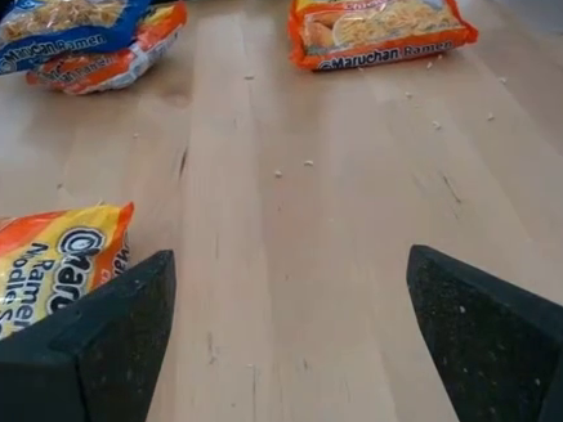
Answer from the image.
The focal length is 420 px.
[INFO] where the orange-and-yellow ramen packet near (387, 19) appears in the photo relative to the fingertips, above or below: above
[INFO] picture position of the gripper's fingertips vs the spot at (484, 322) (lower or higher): higher
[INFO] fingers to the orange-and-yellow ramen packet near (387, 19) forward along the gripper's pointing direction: 26.9cm
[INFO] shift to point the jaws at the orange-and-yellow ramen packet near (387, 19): 9.7cm right; 7.4cm up
